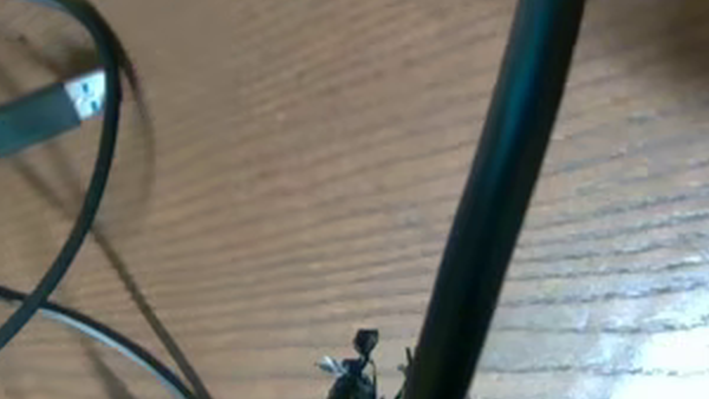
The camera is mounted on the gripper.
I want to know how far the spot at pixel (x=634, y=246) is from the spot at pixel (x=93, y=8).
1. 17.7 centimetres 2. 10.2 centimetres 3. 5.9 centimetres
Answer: 1.
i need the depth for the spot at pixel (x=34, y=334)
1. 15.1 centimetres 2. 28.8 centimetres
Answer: 2.
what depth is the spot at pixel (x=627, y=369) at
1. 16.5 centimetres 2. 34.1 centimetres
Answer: 1.
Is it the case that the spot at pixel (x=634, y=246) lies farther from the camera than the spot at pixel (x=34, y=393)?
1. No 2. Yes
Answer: 1.
